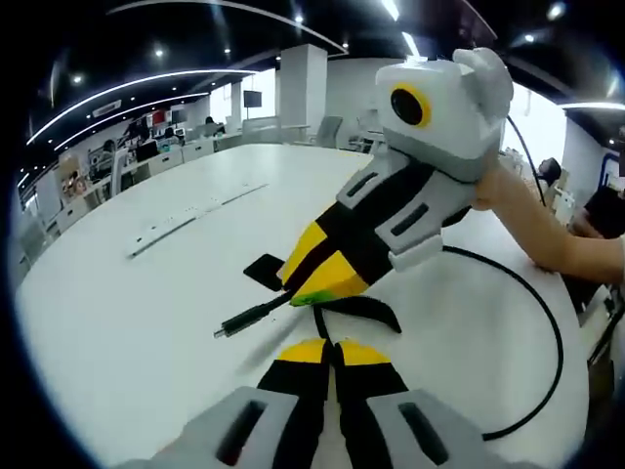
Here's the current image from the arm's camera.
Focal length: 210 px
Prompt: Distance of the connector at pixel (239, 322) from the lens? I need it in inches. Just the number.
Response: 4.0

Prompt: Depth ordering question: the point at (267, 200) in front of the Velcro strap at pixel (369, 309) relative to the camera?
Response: No.

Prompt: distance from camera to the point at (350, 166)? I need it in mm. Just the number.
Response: 512

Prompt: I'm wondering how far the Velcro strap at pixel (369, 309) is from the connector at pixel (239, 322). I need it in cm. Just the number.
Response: 9.3

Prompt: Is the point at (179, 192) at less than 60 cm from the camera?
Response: Yes.

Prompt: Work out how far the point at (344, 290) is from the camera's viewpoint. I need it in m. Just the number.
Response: 0.114

